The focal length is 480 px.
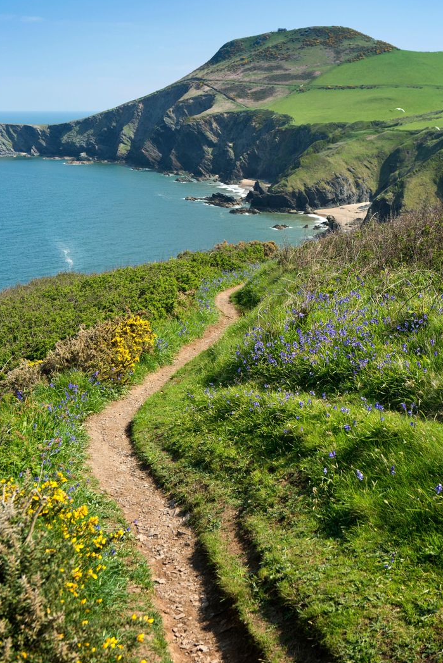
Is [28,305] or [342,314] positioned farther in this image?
[28,305]

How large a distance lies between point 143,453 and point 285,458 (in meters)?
3.35

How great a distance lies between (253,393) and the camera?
27.2ft

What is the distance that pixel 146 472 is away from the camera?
8447 millimetres

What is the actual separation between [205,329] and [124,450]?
25.0 ft

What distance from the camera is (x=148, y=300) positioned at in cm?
1743

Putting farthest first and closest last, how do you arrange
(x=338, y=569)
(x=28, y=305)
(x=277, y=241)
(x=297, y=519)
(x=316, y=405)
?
1. (x=277, y=241)
2. (x=28, y=305)
3. (x=316, y=405)
4. (x=297, y=519)
5. (x=338, y=569)

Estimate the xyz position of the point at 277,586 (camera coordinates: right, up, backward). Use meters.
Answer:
(0.57, -2.59, -4.88)

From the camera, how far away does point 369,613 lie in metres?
4.15

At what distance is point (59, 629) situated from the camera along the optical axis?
375 cm

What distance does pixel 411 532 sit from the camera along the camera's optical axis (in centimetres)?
467

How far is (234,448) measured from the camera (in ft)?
24.6

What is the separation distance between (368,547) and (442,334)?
158 inches

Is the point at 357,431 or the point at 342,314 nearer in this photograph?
the point at 357,431

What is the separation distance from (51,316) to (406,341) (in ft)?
44.8

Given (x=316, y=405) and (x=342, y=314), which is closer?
(x=316, y=405)

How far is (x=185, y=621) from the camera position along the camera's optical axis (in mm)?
5112

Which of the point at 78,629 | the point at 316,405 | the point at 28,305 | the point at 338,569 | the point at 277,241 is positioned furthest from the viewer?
the point at 277,241

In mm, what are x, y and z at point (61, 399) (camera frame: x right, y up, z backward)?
(-3553, -1516, -10766)

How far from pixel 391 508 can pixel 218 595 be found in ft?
6.98

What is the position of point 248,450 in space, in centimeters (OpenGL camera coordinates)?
(41, -181, -730)

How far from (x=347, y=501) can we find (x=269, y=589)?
125cm

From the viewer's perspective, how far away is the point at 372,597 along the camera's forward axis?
4.27 meters
